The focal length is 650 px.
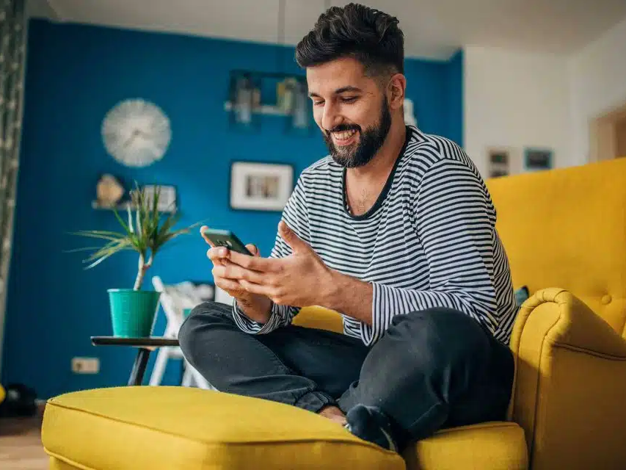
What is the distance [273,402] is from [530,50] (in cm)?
465

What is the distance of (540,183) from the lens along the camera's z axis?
1912 mm

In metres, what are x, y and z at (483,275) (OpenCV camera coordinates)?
(0.32, 0.08, 1.23)

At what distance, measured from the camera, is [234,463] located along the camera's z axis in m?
0.93

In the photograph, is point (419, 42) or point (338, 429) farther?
point (419, 42)

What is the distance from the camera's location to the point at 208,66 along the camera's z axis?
4.98 metres

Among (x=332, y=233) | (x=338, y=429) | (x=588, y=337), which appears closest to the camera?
(x=338, y=429)

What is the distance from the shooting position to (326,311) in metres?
1.77

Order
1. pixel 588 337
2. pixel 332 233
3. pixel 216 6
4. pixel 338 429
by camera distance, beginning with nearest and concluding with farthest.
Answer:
pixel 338 429 → pixel 588 337 → pixel 332 233 → pixel 216 6

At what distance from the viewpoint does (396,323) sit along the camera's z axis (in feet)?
3.82

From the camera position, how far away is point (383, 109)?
5.13ft

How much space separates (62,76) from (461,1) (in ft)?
9.48

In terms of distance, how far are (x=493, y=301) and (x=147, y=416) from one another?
0.65m

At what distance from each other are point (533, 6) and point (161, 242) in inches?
126

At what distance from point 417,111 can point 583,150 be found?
4.30ft

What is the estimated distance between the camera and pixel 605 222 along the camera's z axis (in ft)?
5.44

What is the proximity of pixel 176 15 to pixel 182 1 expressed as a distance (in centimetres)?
24

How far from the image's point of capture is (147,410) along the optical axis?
1112 millimetres

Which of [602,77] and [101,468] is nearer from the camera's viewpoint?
[101,468]

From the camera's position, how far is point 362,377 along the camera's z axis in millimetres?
1167

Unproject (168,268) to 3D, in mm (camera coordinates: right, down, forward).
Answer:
(-1050, 242, 4736)

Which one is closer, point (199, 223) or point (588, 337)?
point (588, 337)

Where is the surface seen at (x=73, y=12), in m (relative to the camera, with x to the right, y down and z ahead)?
(-1.71, -1.59, 4.66)
